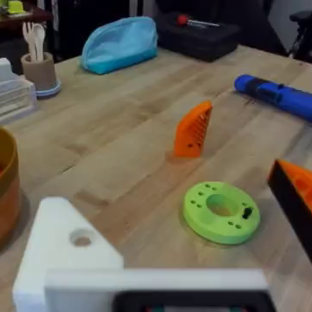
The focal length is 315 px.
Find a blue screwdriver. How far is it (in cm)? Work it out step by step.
Position in the image: (289, 98)
Opposite edges: (287, 112), (295, 88)
Span in the image = √((295 − 287)² + (112 − 88)²) = 25 px
Physical span ≈ 4.6 cm
Distance from the camera = focal length × physical span / span in the image = 315 × 4.6 / 25 = 58.0 cm
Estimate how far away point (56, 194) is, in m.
0.405
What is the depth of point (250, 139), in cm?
52.9
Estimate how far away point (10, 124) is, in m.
0.531
